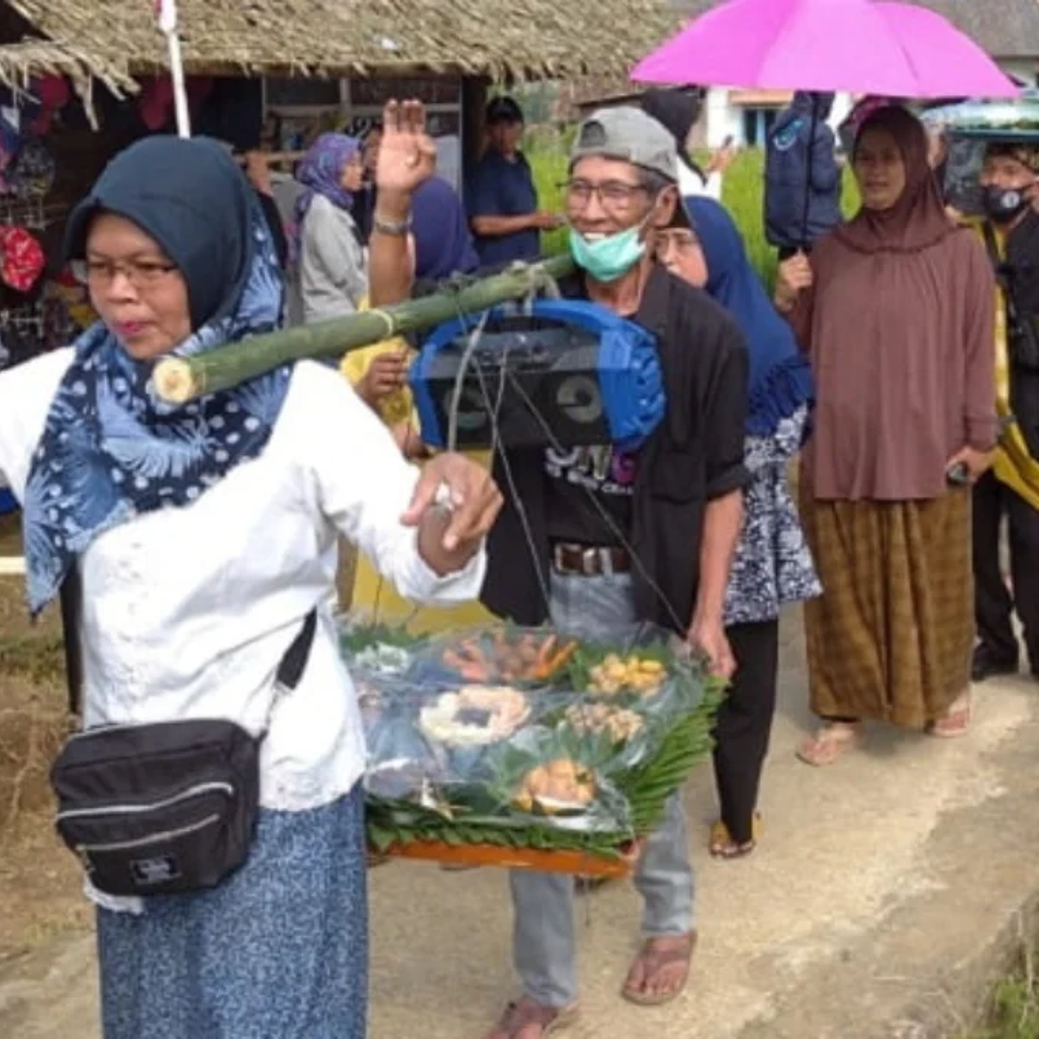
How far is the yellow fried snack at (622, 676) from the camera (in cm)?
303.9
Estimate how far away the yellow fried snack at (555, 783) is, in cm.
273.2
